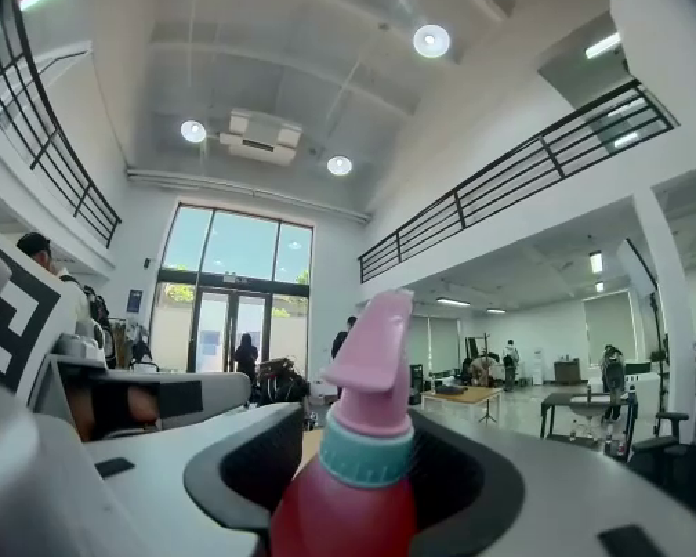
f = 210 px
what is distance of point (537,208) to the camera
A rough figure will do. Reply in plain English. The camera sees point (537,208) at a depth of 1.7 metres.
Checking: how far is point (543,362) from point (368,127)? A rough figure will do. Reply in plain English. The distance of point (543,362) from point (368,127) is about 8.1 metres.
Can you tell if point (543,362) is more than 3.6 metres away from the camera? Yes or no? Yes
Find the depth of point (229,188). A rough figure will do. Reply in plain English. From where the picture was taken, point (229,188) is about 4.4 metres away.
